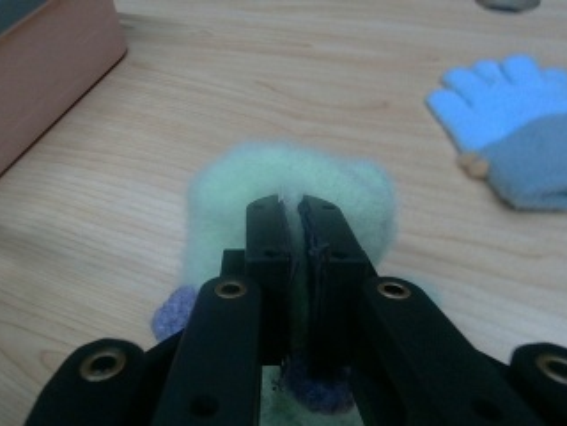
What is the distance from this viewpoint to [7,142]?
0.240 meters

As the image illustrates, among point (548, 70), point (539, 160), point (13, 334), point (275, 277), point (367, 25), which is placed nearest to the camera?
point (275, 277)

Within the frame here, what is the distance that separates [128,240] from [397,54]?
24.0 cm

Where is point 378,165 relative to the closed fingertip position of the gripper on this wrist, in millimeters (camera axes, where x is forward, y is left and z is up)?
(121, -57, 36)

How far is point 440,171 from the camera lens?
22.9 cm

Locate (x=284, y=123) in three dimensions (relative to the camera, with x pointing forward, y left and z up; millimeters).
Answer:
(261, 0, 60)

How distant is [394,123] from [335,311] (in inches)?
8.21

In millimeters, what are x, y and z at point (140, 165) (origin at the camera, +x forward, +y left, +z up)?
(244, 93, 31)

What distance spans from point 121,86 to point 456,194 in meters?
0.255

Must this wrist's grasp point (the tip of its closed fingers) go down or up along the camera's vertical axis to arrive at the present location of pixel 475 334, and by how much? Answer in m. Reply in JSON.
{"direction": "down", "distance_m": 0.044}

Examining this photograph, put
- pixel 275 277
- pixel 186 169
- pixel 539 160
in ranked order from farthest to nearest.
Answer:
pixel 186 169 > pixel 539 160 > pixel 275 277

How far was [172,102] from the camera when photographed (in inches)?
11.09

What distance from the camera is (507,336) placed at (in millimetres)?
172

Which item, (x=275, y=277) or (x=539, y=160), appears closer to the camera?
(x=275, y=277)

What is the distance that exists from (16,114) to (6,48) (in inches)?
1.62

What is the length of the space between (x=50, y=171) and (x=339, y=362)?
245mm

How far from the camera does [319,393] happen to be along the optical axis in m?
0.075

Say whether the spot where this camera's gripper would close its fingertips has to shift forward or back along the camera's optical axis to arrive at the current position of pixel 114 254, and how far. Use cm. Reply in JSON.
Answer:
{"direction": "forward", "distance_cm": 9.1}

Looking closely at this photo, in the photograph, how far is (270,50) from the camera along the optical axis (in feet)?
1.036

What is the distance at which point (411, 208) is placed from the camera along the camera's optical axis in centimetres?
21.5

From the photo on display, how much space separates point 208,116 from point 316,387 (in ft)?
0.747

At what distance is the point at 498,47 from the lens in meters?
0.300

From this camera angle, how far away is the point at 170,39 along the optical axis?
33.7 centimetres

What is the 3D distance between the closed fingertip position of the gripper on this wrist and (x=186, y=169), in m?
0.145

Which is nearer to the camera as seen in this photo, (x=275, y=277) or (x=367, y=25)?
(x=275, y=277)

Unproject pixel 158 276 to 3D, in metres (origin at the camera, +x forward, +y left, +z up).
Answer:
(0.195, 0.065, -0.033)

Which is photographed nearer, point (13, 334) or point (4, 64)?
point (13, 334)
